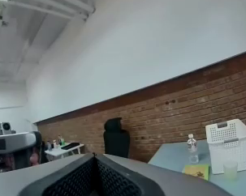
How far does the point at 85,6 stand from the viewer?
149.1cm

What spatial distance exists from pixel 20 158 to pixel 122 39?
1509 millimetres

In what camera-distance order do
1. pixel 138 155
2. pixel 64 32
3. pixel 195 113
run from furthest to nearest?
pixel 64 32, pixel 138 155, pixel 195 113

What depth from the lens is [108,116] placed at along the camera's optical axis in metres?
1.817

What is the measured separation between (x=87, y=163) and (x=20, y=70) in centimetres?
430.3

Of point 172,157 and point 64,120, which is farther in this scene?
point 64,120

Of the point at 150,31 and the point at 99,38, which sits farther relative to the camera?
the point at 99,38

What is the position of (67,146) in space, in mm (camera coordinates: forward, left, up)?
(2087, 1017, -960)

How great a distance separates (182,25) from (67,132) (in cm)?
274.7

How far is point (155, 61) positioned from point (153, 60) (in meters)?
0.020

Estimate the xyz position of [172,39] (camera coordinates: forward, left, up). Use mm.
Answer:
(1127, -498, 551)

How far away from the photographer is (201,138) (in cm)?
118.0

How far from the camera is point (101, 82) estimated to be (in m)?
1.658

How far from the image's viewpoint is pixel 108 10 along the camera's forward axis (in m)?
1.470

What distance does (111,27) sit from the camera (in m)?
1.477

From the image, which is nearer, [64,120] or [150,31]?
[150,31]

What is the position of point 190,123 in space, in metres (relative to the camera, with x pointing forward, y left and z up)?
(1.239, -0.703, -0.262)

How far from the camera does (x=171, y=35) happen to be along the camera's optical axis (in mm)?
1128

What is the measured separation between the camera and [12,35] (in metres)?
1.279

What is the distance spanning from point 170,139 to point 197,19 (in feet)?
4.086

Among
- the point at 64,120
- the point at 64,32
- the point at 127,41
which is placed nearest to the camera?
the point at 127,41

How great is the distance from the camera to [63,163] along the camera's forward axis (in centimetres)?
8.2

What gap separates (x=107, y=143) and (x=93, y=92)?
2.430ft
